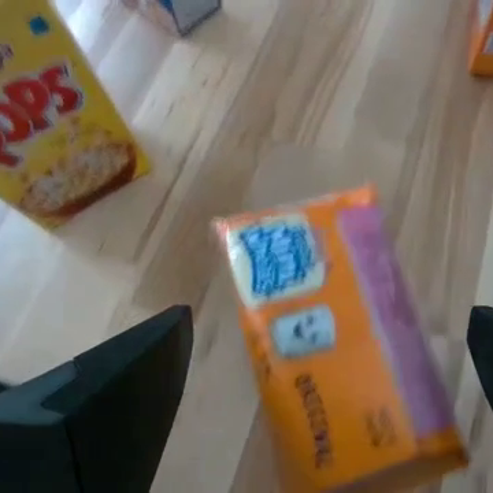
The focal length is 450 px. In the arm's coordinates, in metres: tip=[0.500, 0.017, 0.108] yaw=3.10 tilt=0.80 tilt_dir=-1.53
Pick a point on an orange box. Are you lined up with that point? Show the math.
Orange box: pixel (334, 341)
Spot straight below the gripper: (336, 327)
Error right in the image ≈ -0.001 m
Error up in the image ≈ -0.007 m
Image right, in the arm's axes = (cos(yaw), sin(yaw)) = (cos(3.10), sin(3.10)) = (-0.999, 0.042)
Image up, in the arm's axes = (-sin(yaw), cos(yaw)) = (-0.042, -0.999)
Move = error right · image right + error up · image up = -0.001 · (-0.999, 0.042) + (-0.007) · (-0.042, -0.999) = (0.001, 0.007) m
Target = tip + move = (0.500, 0.017) + (0.001, 0.007) = (0.501, 0.024) m
Distance to move = √(0.001² + 0.007²) = 0.007 m
Lined up (within 0.02 m)? 0.007 < 0.02, so yes
